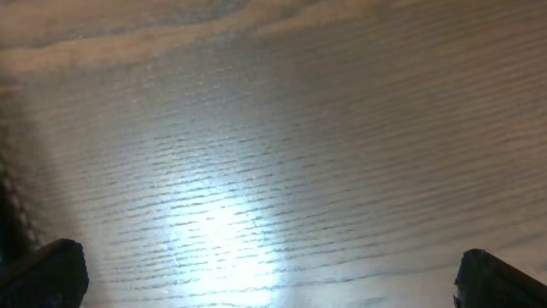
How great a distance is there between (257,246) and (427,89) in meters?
0.140

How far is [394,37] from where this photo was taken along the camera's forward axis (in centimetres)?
21.3

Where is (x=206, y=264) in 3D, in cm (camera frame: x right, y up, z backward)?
(-4.4, -7.2, -26.4)

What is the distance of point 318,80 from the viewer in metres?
0.222

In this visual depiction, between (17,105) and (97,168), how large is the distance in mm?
59

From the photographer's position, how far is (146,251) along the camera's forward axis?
262mm

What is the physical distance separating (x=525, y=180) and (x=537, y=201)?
0.65 inches

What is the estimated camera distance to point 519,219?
0.246m

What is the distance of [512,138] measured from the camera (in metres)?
0.230

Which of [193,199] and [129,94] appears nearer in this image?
[129,94]

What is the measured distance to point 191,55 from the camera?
22.0 cm

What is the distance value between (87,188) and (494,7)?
25.8 cm

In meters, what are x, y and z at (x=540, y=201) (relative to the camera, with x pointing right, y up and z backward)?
(0.161, -0.028, -0.242)

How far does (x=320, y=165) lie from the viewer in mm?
239

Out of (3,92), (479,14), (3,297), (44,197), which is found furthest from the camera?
(44,197)

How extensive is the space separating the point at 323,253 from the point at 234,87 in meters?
0.120

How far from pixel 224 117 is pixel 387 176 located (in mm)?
103

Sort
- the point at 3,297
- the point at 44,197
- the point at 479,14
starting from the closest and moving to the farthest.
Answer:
1. the point at 3,297
2. the point at 479,14
3. the point at 44,197

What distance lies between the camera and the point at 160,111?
231mm

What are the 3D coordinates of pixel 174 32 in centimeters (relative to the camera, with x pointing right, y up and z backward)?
(-5.5, 6.8, -21.6)

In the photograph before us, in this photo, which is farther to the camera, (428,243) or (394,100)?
(428,243)

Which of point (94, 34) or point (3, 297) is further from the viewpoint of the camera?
point (94, 34)

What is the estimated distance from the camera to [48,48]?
8.69 inches
